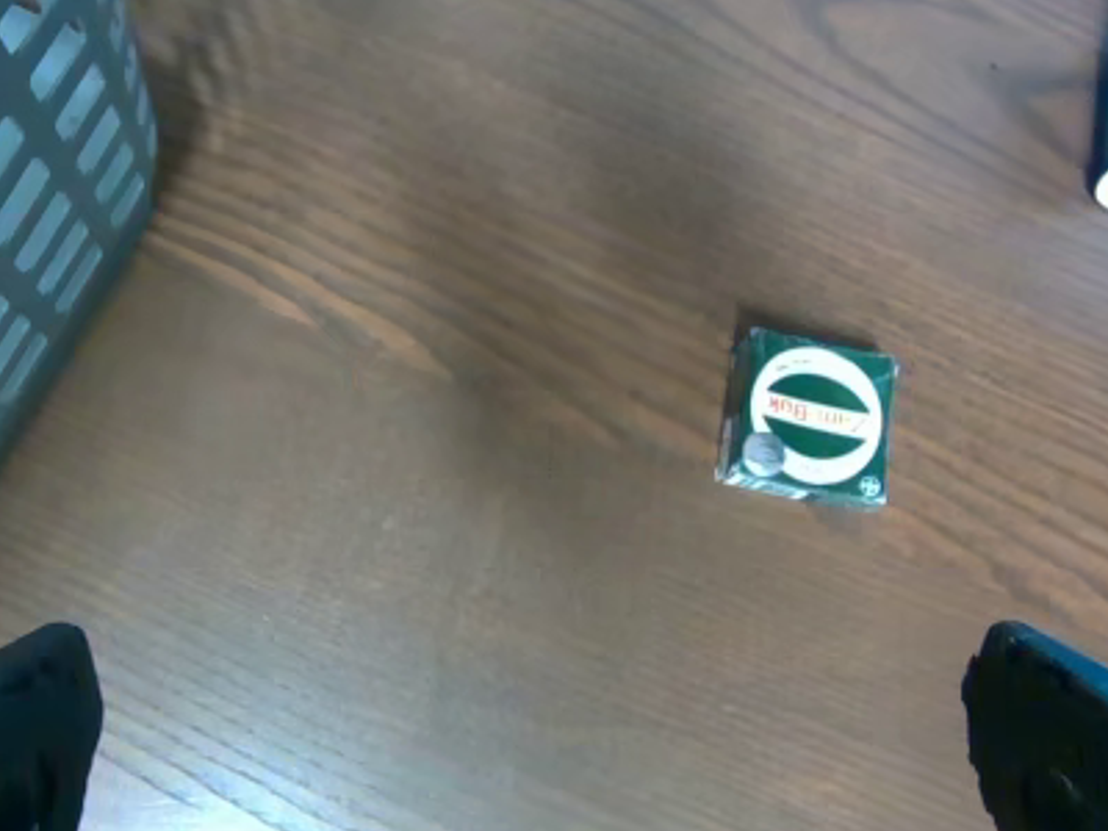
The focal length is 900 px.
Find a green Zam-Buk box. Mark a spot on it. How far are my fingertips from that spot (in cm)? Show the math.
Where the fingertips would meet: at (515, 677), depth ≈ 9.5 cm
Green Zam-Buk box: at (810, 389), depth ≈ 36.6 cm
Ahead = object depth - fingertip depth = 36.6 - 9.5 = 27.1 cm
Right of the fingertips ≈ 11.7 cm
Down from the fingertips ≈ -2.2 cm
Distance = sqrt(ahead^2 + right^2 + down^2) = sqrt(27.1^2 + 11.7^2 + (-2.2)^2) = 29.6 cm
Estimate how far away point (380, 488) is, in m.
0.36
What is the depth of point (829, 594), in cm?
37.1
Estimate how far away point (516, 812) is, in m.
0.34
